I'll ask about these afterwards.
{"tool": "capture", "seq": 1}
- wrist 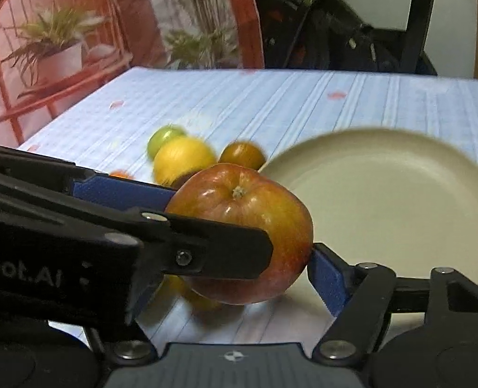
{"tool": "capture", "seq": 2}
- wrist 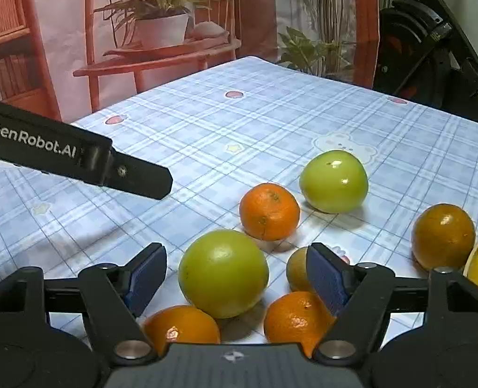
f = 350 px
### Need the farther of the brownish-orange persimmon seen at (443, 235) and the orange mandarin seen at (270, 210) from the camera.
The orange mandarin, I'd say.

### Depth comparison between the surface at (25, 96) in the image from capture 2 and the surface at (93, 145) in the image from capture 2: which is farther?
Probably the surface at (25, 96) in the image from capture 2.

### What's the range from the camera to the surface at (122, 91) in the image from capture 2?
862 mm.

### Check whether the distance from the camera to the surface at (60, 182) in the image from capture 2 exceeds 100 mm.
yep

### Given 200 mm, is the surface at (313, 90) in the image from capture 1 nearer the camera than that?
nope

